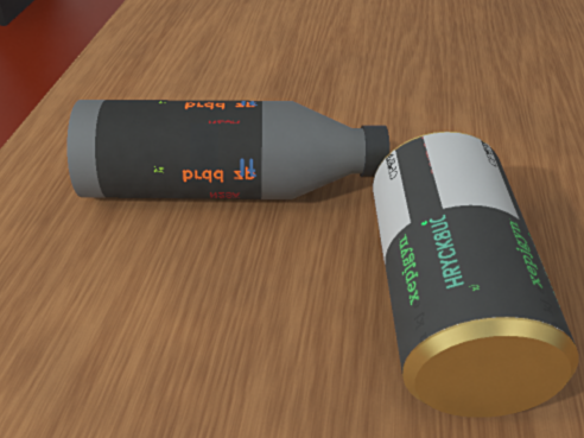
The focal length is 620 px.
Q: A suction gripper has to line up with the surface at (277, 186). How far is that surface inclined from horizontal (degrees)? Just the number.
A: 81
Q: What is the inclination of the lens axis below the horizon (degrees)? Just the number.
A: 44
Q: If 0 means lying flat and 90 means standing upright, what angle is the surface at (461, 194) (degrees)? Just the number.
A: 7
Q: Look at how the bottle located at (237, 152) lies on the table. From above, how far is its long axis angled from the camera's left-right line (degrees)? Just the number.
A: 2
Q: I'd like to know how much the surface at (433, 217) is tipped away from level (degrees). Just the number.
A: 30
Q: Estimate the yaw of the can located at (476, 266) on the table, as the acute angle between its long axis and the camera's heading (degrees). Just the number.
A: 3
